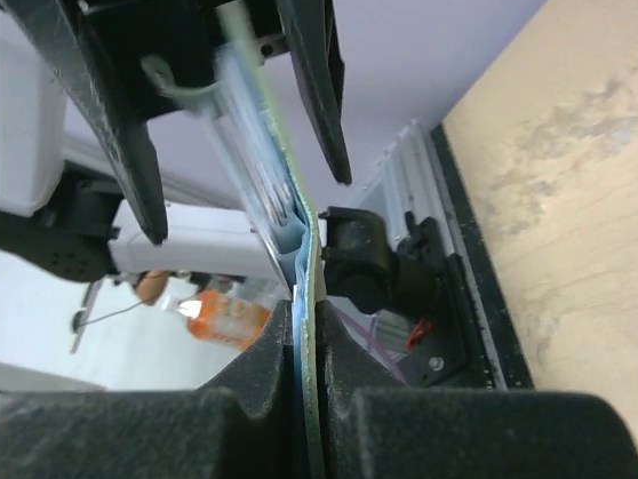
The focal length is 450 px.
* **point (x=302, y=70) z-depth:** 15.5 centimetres
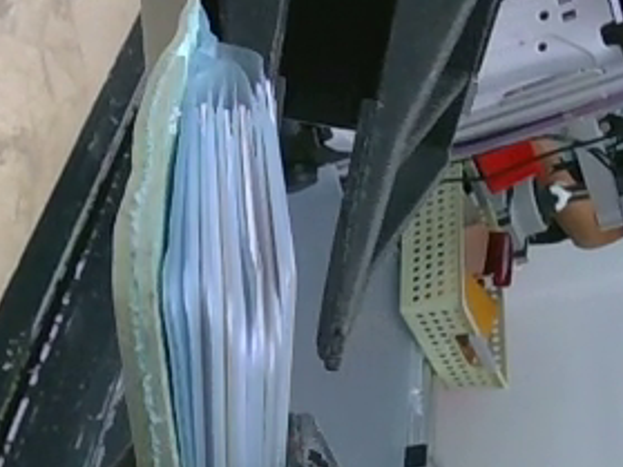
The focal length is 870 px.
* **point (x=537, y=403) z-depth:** 309.9 centimetres
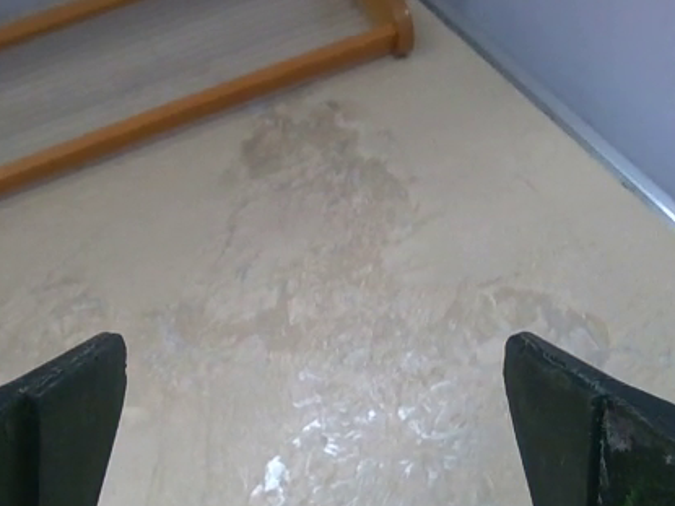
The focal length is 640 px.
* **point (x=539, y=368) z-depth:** 12.7 centimetres
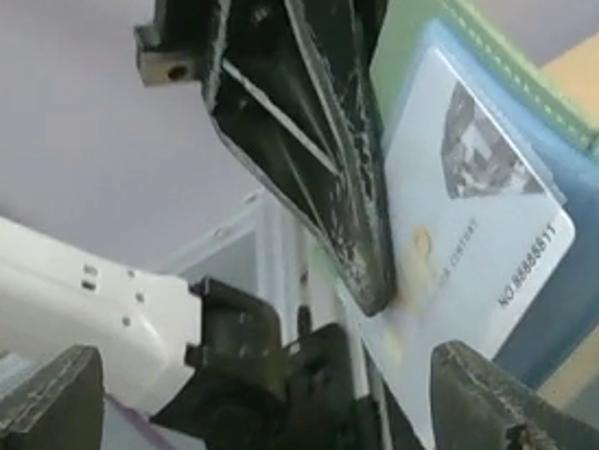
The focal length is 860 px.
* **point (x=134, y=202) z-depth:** 78.8 centimetres
